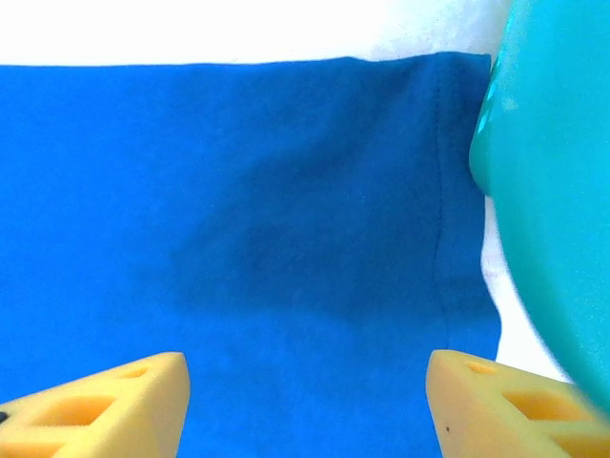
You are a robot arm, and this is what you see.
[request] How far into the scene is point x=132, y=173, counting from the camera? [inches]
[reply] 5.2 inches.
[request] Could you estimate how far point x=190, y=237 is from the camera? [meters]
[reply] 0.133 meters.
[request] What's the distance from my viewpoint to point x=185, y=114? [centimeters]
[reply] 13.2 centimeters.
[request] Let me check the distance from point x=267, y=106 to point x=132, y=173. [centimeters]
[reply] 5.4 centimeters.
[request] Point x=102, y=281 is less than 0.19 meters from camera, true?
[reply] Yes.
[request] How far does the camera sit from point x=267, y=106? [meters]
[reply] 0.131 meters.
